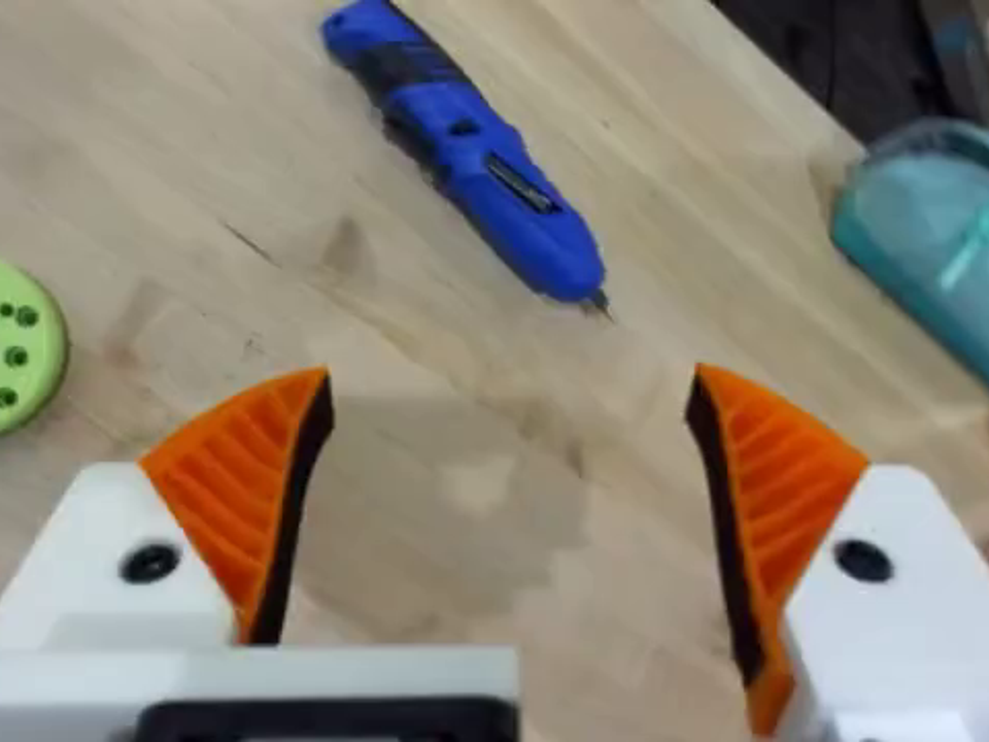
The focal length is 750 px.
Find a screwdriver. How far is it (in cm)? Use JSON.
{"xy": [470, 143], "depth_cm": 40.2}
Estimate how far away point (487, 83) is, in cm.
45.5
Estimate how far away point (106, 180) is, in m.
0.39
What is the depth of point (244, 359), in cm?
40.1
